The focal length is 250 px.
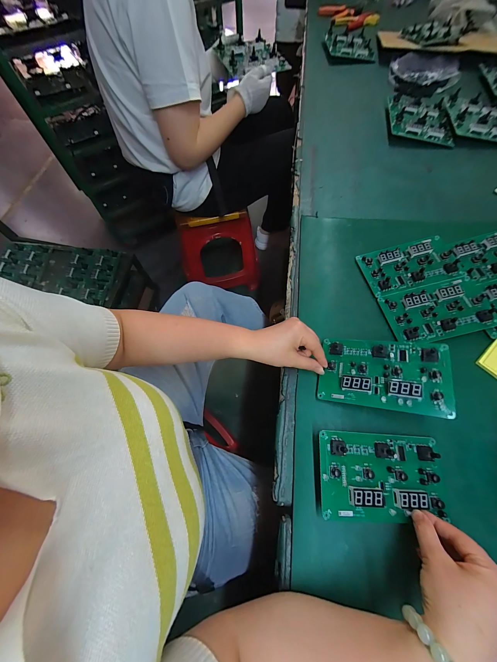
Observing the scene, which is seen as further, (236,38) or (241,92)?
(236,38)

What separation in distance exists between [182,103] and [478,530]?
91.3 cm

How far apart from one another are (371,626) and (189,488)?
210 mm

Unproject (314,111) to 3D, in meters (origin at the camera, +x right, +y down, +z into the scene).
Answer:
(0.205, -0.680, 0.772)

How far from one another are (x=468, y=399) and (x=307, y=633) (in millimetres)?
366

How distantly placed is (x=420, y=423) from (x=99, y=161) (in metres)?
1.427

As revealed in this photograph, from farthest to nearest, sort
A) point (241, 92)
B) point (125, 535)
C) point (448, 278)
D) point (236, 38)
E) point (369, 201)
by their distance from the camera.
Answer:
1. point (236, 38)
2. point (241, 92)
3. point (369, 201)
4. point (448, 278)
5. point (125, 535)

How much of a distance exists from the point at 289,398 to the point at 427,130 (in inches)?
32.97

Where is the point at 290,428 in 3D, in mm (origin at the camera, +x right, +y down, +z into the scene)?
(63, 146, 373)

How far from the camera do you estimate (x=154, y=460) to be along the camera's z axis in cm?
23.3

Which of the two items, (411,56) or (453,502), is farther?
(411,56)

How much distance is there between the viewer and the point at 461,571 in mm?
239

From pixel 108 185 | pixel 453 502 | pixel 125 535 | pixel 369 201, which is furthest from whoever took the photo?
pixel 108 185

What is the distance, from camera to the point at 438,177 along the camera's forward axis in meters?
0.620

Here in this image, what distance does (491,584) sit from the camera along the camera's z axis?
22.5 centimetres

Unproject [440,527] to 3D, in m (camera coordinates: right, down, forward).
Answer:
(0.220, 0.225, 0.285)

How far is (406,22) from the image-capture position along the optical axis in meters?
1.125

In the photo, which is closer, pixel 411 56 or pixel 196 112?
pixel 196 112

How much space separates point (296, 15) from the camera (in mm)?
1774

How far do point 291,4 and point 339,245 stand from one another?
7.832 ft

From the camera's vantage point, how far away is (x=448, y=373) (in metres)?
0.337

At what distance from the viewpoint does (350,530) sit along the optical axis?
328mm

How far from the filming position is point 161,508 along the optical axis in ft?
0.708
